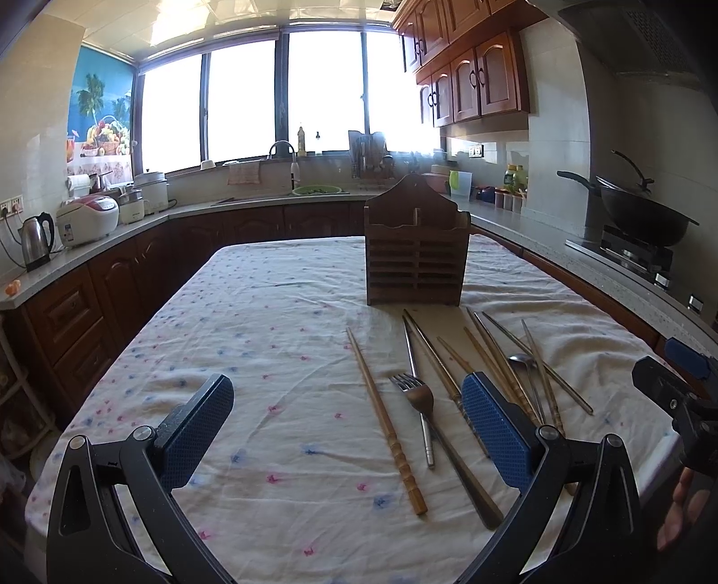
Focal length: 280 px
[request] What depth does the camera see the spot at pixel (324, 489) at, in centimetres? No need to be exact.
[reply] 15 centimetres
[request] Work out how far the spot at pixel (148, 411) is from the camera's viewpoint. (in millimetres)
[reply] 200 millimetres
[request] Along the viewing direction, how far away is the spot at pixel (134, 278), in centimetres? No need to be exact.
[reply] 102 centimetres
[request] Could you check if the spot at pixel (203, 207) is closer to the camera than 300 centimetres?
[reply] Yes
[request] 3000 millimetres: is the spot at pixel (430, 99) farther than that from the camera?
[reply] No
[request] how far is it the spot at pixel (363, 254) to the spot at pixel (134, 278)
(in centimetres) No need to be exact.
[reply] 111 centimetres
